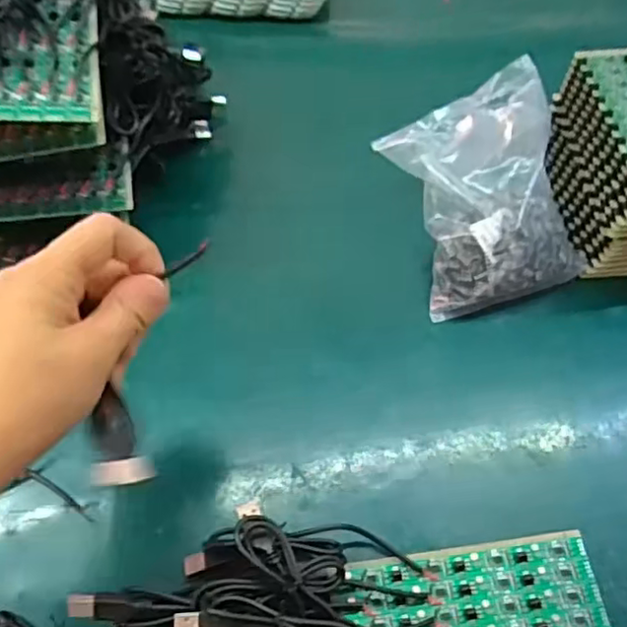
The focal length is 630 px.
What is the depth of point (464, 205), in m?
0.417
